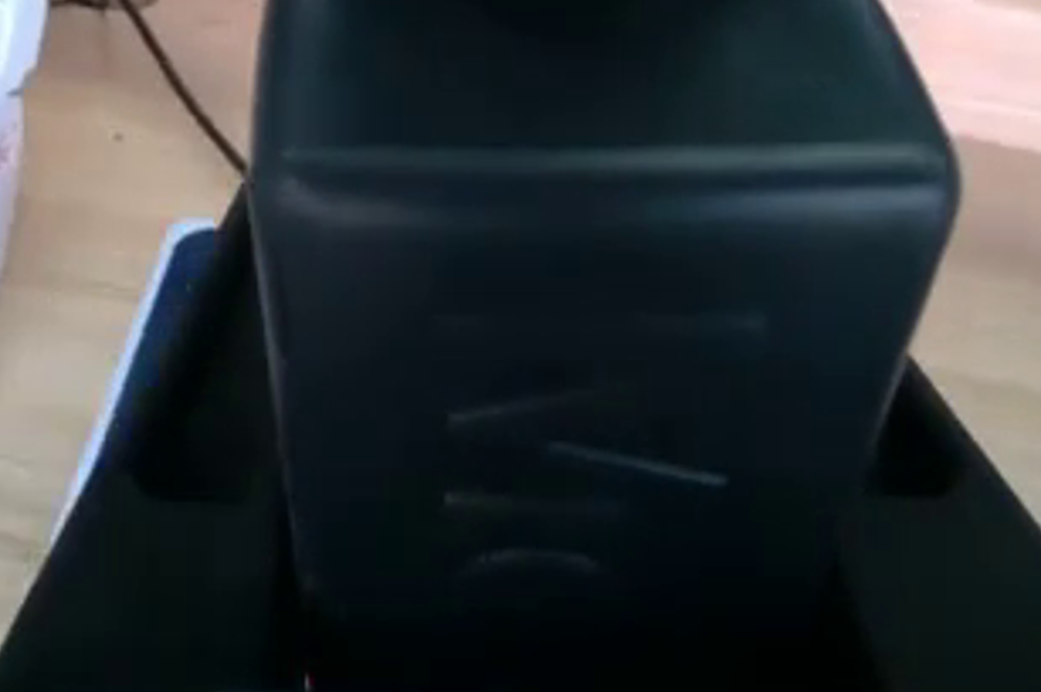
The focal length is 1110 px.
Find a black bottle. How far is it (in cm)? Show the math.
Position in the image: (608, 171)
Edge pixels: (256, 142), (951, 152)
Size in pixels = √((951 − 256)² + (152 − 142)²) = 695 px
Real size ≈ 3.6 cm
Distance = focal length × real size / size in pixels = 1110 × 3.6 / 695 = 5.7 cm
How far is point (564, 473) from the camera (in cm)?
6.6
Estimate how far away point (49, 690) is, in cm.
6.6
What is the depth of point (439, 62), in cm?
6.1
